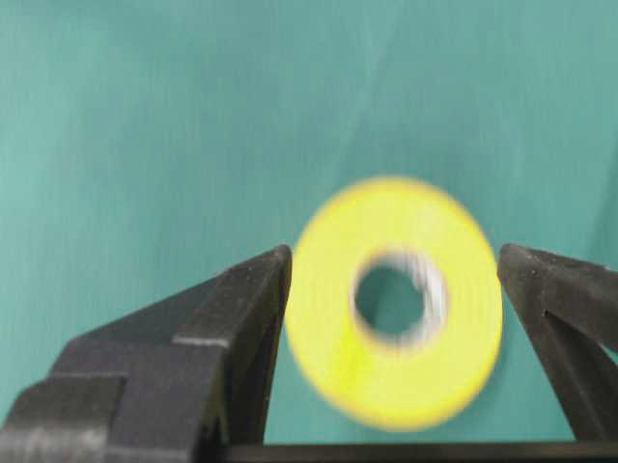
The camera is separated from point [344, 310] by 21.0 centimetres.
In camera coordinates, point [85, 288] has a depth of 21.6 centimetres.
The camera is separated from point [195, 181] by 23.0 centimetres.
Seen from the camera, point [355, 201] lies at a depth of 21.8 centimetres.
